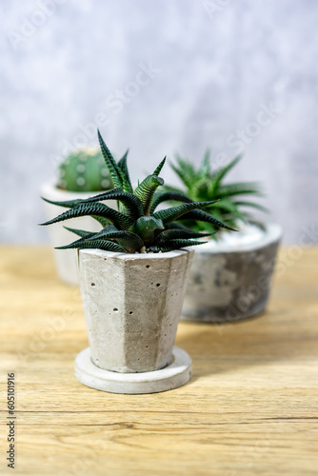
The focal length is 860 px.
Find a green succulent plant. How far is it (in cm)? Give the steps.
Location: (135, 215)
Opposite edges: (46, 200), (230, 228)
Span in pixels = sqrt((230 - 46)**2 + (228 - 200)**2) = 186 px
True span ~ 11.3 cm
Distance = focal length * true span / span in pixels = 860 * 11.3 / 186 = 52.2 cm
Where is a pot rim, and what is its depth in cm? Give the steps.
Location: (134, 255)
Opposite edges: (77, 253), (191, 252)
Span in pixels = sqrt((191 - 77)**2 + (253 - 252)**2) = 114 px
True span ~ 6.7 cm
Distance = focal length * true span / span in pixels = 860 * 6.7 / 114 = 50.5 cm
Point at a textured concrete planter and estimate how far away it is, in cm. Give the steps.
Location: (132, 318)
Opposite edges: (132, 255), (134, 392)
Span in pixels = sqrt((134 - 132)**2 + (392 - 255)**2) = 137 px
True span ~ 8.3 cm
Distance = focal length * true span / span in pixels = 860 * 8.3 / 137 = 52.1 cm
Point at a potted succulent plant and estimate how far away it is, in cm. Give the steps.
Location: (133, 283)
Opposite edges: (126, 157), (133, 391)
Span in pixels = sqrt((133 - 126)**2 + (391 - 157)**2) = 234 px
True span ~ 14.2 cm
Distance = focal length * true span / span in pixels = 860 * 14.2 / 234 = 52.2 cm
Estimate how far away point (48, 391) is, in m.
0.53
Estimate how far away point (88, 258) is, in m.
0.51
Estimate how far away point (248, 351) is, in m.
0.60
